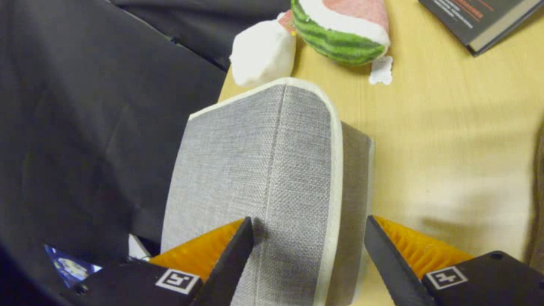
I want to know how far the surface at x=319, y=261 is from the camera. 138 millimeters
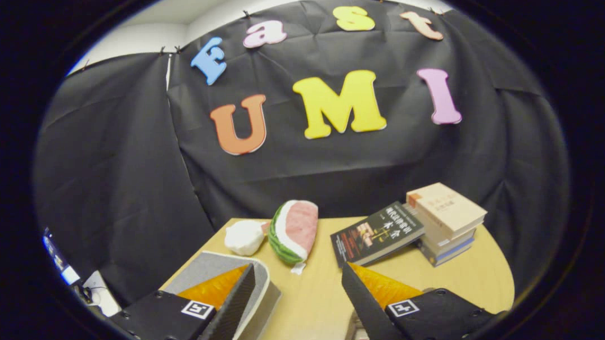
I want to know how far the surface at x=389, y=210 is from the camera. 522 millimeters
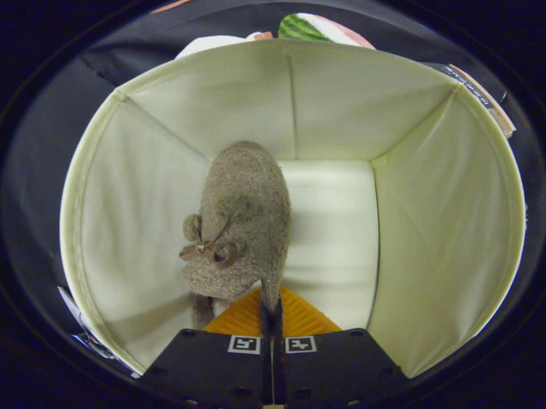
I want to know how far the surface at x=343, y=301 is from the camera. 158 millimeters
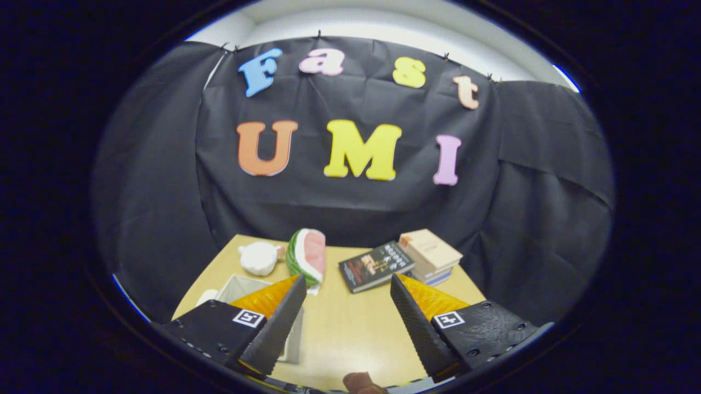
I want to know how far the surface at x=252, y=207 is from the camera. 835 millimeters
